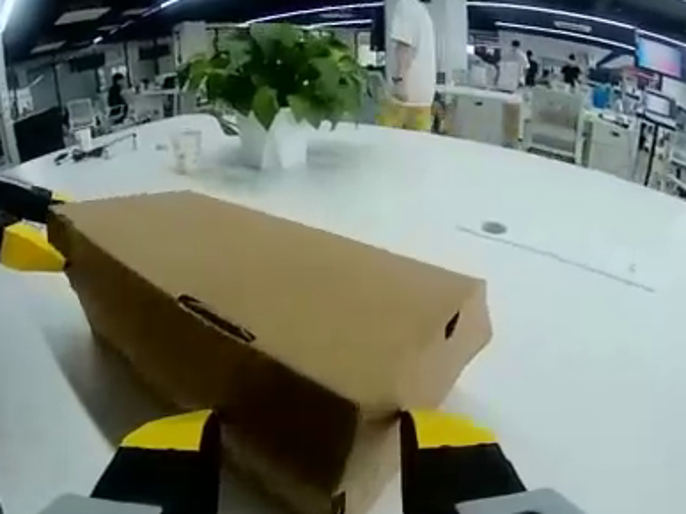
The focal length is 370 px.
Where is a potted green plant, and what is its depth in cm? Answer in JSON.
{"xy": [289, 78], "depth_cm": 62.5}
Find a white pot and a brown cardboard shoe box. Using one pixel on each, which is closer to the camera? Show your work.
White pot: at (277, 149), depth ≈ 73.0 cm
Brown cardboard shoe box: at (296, 328), depth ≈ 12.5 cm
Depths: 12.5 < 73.0
Closer: brown cardboard shoe box
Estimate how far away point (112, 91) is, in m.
5.552
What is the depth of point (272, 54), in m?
0.602
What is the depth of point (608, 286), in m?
0.332
